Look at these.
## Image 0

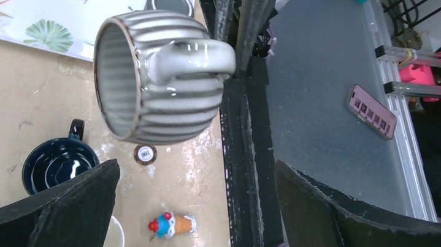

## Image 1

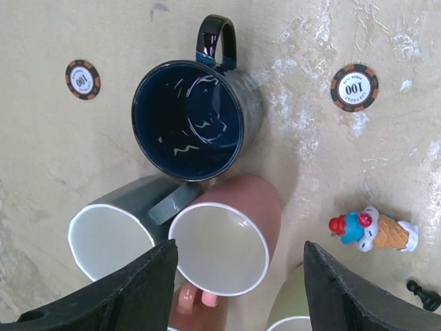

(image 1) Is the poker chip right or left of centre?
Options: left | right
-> right
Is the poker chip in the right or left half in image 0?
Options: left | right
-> left
